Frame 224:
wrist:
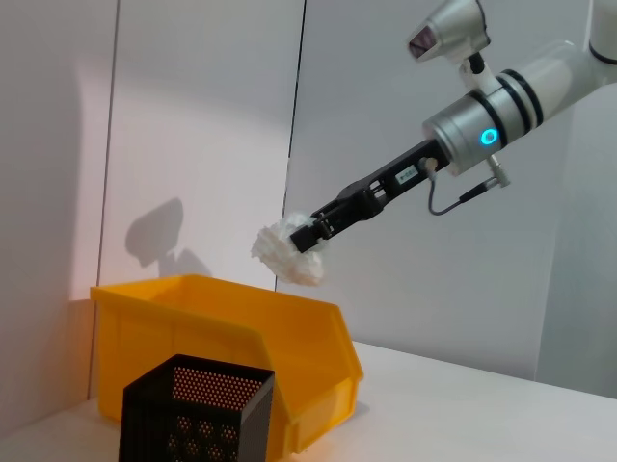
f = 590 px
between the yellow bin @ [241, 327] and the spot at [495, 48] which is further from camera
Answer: spot at [495, 48]
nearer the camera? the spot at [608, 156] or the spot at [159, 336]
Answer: spot at [159, 336]
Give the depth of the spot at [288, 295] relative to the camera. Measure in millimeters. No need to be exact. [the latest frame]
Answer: 576
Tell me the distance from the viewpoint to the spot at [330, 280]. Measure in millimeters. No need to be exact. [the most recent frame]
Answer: 911
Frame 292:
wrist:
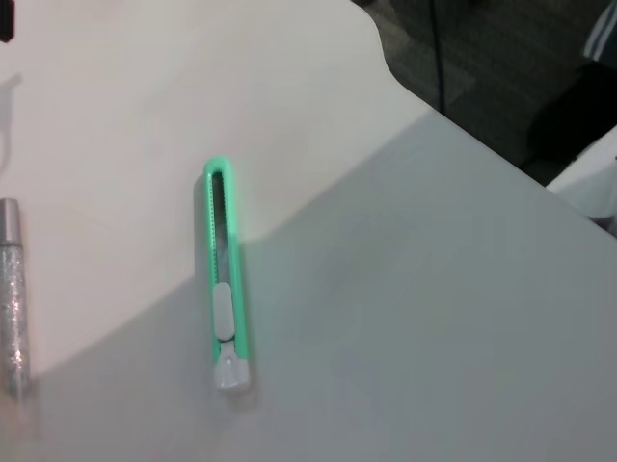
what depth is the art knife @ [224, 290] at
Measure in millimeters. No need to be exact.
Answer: 273
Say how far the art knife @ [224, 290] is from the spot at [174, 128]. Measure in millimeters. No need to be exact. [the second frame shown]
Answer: 117
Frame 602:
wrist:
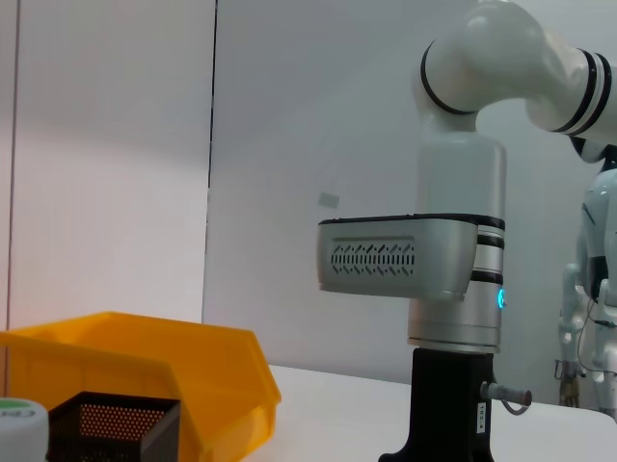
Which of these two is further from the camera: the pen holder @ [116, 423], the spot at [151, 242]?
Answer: spot at [151, 242]
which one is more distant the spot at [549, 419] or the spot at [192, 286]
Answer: spot at [192, 286]
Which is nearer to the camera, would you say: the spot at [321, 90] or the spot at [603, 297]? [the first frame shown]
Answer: spot at [321, 90]
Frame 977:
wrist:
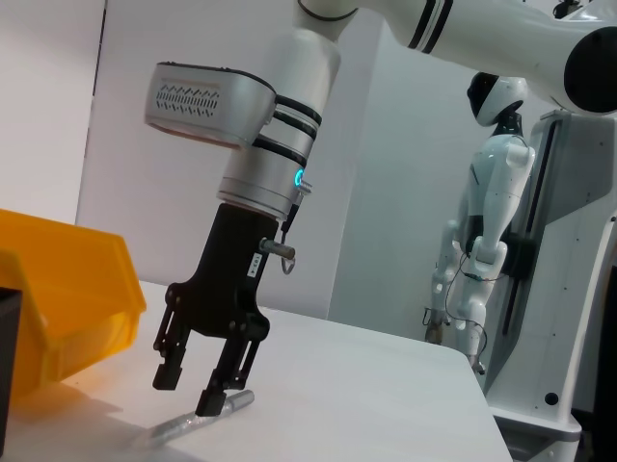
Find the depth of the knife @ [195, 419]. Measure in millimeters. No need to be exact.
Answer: 453
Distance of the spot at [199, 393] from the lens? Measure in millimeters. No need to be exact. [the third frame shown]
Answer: 583
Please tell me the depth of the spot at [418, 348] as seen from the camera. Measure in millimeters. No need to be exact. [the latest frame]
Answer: 785
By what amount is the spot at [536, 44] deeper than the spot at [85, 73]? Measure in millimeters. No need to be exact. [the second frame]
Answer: 588
